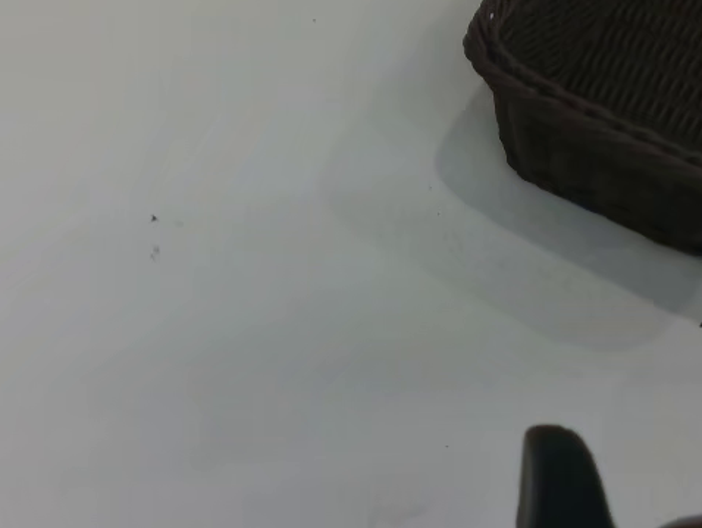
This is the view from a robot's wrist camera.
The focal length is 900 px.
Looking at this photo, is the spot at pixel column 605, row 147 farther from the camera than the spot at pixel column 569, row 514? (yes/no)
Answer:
yes
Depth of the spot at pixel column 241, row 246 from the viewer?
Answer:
0.489 m
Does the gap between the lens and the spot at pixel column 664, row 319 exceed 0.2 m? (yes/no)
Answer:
yes
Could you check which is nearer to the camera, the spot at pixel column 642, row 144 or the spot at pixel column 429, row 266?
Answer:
the spot at pixel column 642, row 144
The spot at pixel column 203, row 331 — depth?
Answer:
0.468 m
